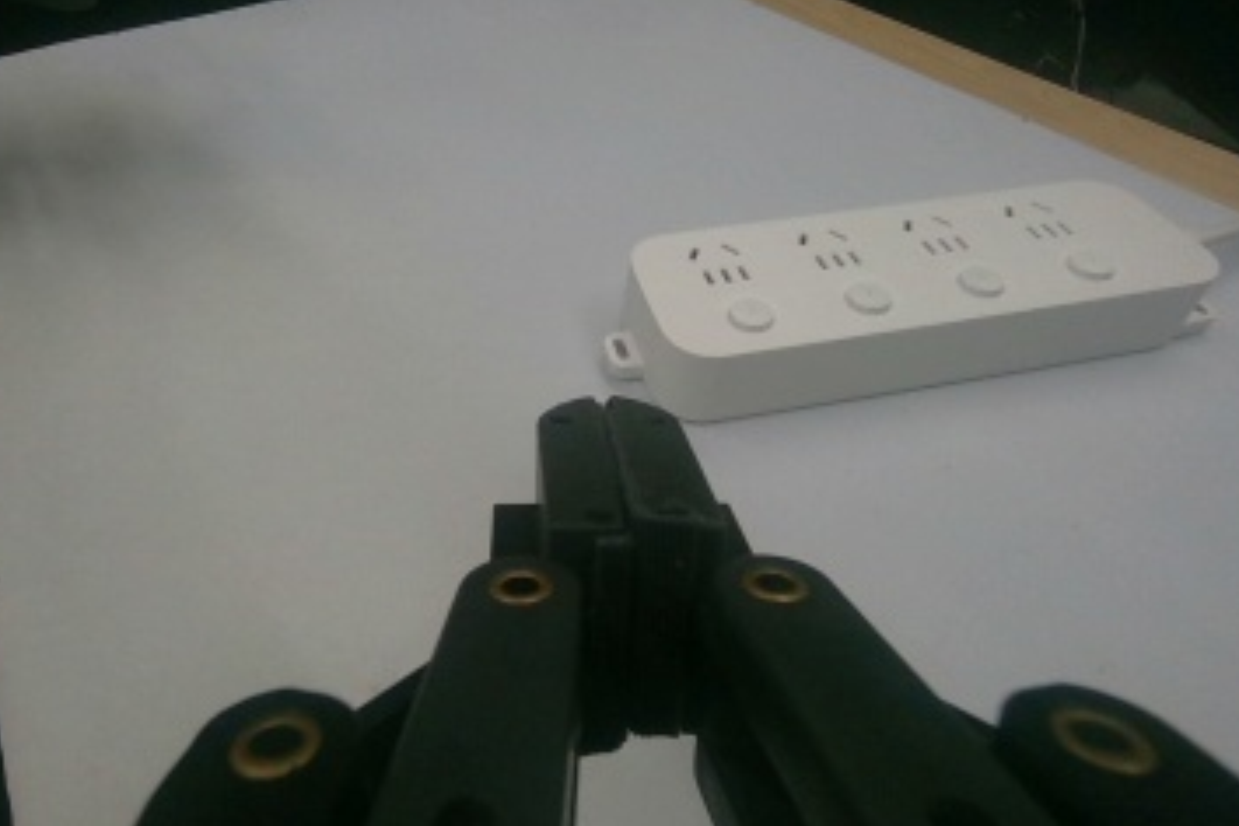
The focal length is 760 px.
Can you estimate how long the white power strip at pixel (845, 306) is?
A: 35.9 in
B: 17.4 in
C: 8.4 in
C

